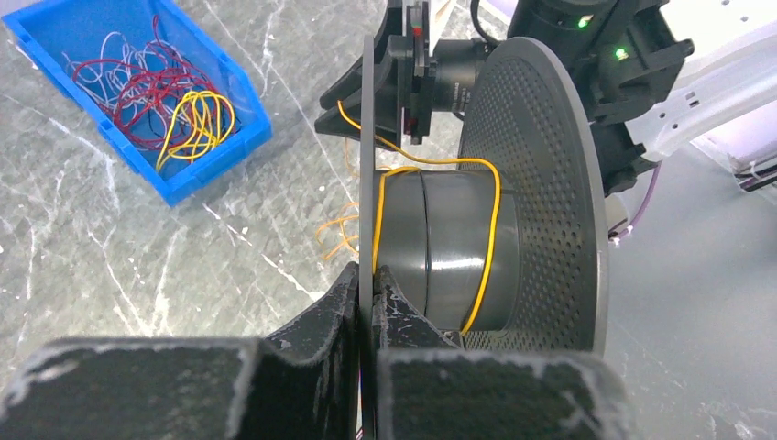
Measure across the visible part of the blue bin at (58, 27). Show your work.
Physical span ≈ 15.5 cm
Opposite edges: (93, 117), (195, 23)
Apparent span = √((195 − 93)² + (117 − 23)²) = 139 px
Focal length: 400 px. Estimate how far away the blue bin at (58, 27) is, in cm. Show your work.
Distance from the camera = focal length × physical span ÷ apparent span = 400 × 15.5 ÷ 139 = 44.6 cm
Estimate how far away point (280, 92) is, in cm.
57.3
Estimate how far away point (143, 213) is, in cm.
47.4
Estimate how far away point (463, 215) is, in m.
0.168
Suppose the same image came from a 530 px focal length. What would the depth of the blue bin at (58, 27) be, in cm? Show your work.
Distance from the camera = focal length × physical span ÷ apparent span = 530 × 15.5 ÷ 139 = 59.1 cm
